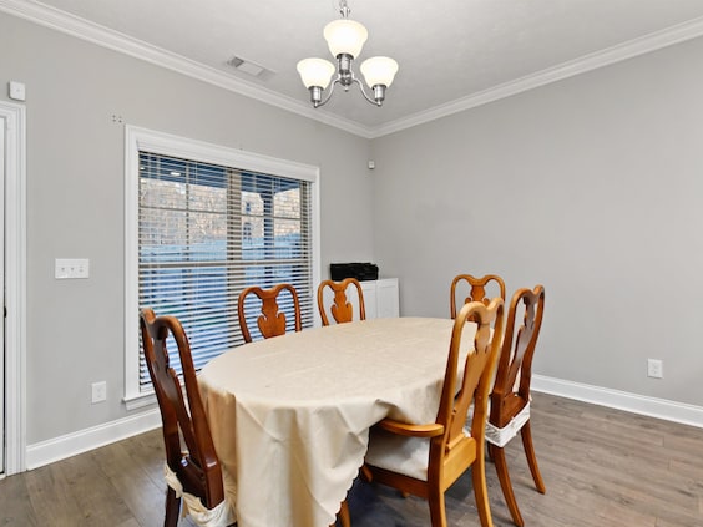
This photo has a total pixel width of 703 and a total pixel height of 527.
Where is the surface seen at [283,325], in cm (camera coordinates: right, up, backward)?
(-43, -40, -241)

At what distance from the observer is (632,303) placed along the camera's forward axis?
113 inches

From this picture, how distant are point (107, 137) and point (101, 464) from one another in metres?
2.09

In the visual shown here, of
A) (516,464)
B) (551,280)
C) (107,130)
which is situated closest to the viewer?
(516,464)

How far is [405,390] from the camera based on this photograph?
1309 millimetres

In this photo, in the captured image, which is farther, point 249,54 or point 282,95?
point 282,95

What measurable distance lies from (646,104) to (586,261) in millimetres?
1242

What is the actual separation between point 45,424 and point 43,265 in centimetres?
97

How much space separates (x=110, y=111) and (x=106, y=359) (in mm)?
1691

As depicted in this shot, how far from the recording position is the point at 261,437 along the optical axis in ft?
3.80

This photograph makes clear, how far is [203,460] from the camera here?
3.79ft

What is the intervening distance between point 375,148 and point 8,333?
379 centimetres

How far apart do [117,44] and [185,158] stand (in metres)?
0.84

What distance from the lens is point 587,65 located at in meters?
3.02

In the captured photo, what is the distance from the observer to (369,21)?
2.46 m

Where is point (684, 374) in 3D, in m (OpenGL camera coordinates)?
(2.37, -0.79, -2.65)

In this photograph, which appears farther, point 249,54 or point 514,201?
point 514,201

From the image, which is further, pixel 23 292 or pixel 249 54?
pixel 249 54

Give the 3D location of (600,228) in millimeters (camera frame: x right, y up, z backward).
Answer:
(2007, 282, -3011)

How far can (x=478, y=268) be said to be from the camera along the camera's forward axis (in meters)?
3.71

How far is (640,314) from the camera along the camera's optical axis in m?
2.84

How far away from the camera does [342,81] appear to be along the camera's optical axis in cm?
197

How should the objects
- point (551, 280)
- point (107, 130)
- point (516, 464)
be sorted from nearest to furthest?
point (516, 464)
point (107, 130)
point (551, 280)
